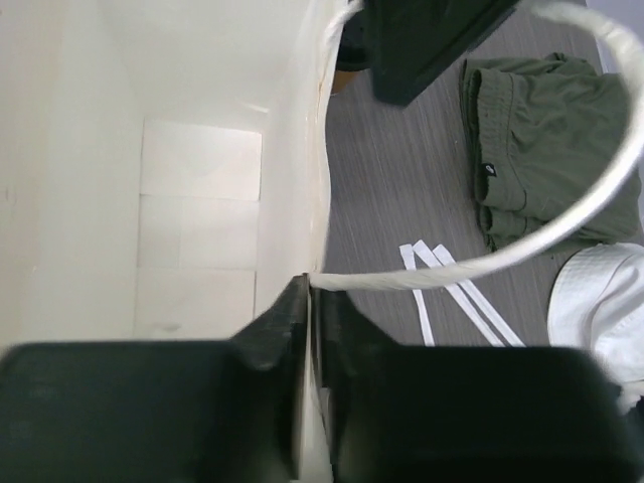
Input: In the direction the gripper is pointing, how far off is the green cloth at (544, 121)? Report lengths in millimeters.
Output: Estimated 328 mm.
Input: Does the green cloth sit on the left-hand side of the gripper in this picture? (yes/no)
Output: No.
